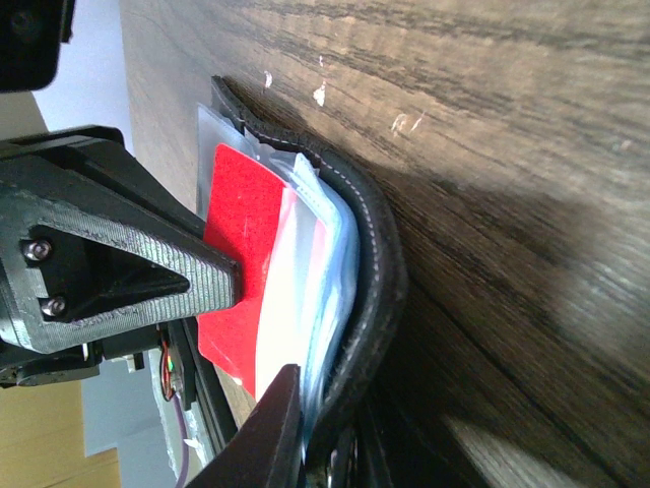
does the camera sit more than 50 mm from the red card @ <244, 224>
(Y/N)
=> Y
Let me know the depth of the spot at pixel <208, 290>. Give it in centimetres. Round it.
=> 12
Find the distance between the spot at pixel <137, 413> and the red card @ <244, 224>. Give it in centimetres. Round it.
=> 368
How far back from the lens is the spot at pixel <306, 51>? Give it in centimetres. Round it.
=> 10
